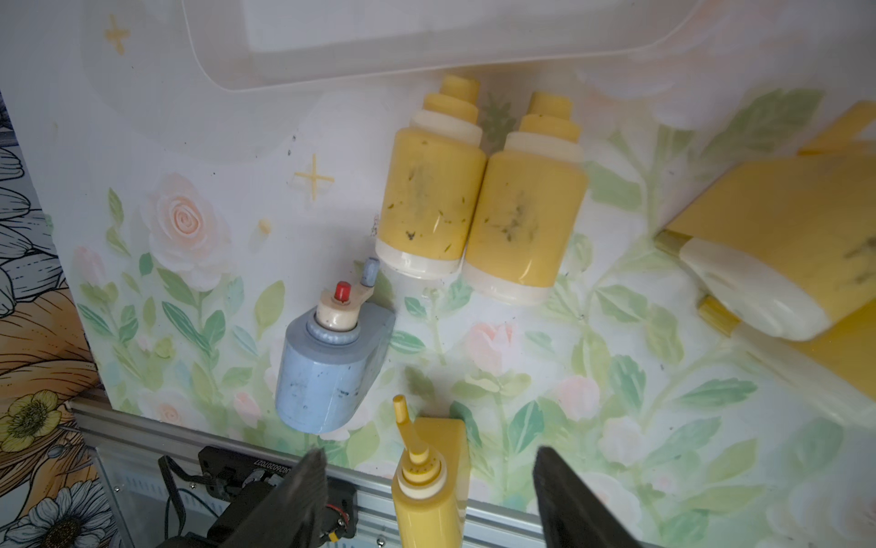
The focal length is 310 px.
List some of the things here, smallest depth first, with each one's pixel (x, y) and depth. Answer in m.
- yellow bottle: [533, 189]; 0.131 m
- yellow bottle: [437, 166]; 0.138 m
- blue pump bottle: [334, 352]; 0.192 m
- yellow bottle: [430, 488]; 0.208 m
- white plastic tray: [239, 44]; 0.216 m

